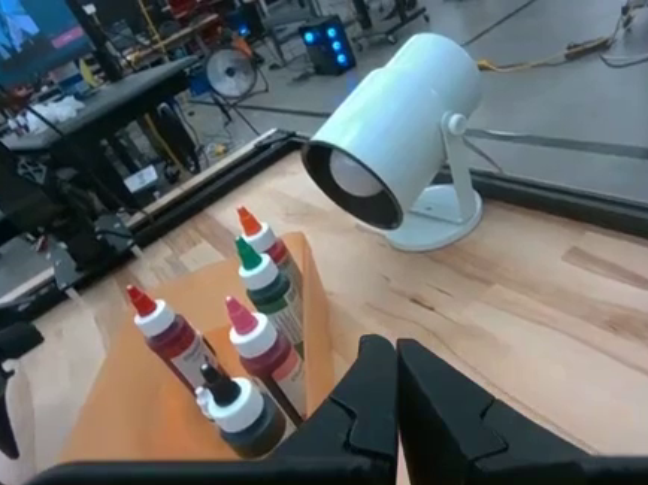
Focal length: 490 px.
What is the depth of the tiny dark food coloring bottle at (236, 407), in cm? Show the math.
Real size ~ 2.7 cm
Edge pixels: (218, 426), (256, 388)
Apparent size = sqrt((256 - 218)**2 + (426 - 388)**2) = 54 px
Depth = focal length * real size / apparent size = 490 * 2.7 / 54 = 24.5 cm
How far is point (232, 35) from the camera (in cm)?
459.1
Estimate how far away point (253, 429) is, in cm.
25.5
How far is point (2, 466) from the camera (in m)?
0.458
